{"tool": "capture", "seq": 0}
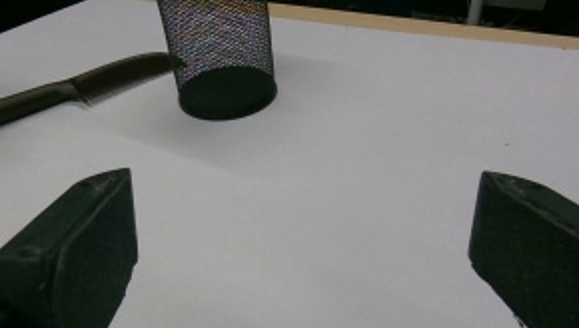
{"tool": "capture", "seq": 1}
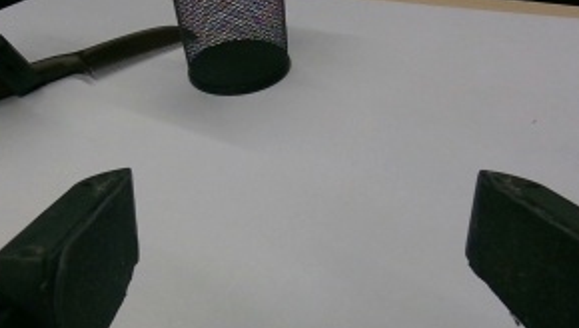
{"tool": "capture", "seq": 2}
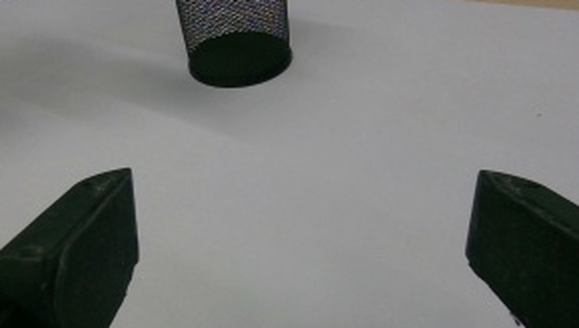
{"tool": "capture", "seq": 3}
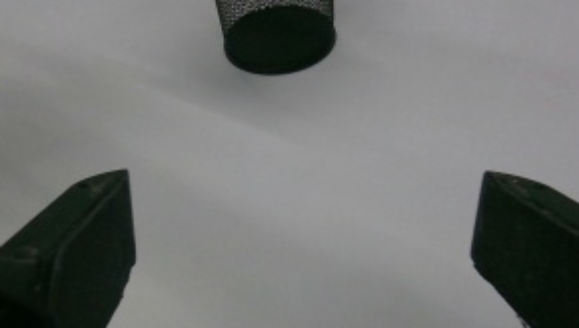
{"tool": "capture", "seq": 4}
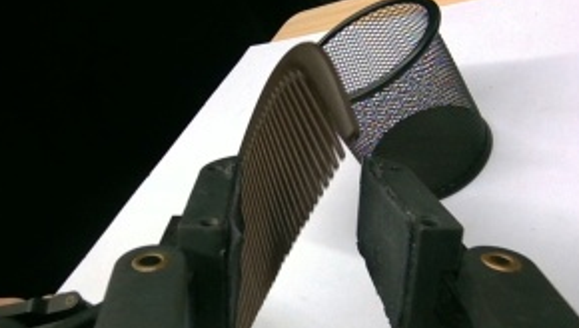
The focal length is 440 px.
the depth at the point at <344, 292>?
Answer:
26.9 centimetres.
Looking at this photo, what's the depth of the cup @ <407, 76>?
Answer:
22.0 centimetres.
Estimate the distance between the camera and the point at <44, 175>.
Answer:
111.1 centimetres.
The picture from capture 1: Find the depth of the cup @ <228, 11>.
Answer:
28.3 centimetres.
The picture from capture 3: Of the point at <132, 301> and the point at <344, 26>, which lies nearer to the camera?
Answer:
The point at <132, 301>.
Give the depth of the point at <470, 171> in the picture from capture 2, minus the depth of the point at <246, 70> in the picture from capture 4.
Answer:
-34.6 centimetres.
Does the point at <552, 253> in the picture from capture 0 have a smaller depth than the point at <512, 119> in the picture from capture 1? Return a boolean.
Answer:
True
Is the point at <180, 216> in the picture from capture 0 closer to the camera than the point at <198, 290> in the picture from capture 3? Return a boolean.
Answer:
False
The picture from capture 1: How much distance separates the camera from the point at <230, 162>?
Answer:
26.4 centimetres.
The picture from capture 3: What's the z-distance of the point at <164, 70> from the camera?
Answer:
31.4 centimetres.
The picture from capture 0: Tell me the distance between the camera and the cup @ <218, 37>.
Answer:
29.5 centimetres.
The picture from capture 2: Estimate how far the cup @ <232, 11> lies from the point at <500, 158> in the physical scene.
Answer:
18.5 centimetres.
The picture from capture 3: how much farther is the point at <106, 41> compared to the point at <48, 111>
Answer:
5.5 centimetres.
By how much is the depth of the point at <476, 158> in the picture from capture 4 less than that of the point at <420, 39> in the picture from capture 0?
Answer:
16.3 centimetres.
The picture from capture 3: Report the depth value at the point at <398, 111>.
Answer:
26.4 centimetres.
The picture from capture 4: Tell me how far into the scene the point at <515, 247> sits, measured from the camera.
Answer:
22.8 centimetres.
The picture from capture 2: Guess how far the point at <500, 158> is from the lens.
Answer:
24.5 centimetres.
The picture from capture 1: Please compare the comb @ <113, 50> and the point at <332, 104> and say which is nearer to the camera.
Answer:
The point at <332, 104>.
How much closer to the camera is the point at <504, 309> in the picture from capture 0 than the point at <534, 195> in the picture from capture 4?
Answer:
4.4 centimetres.
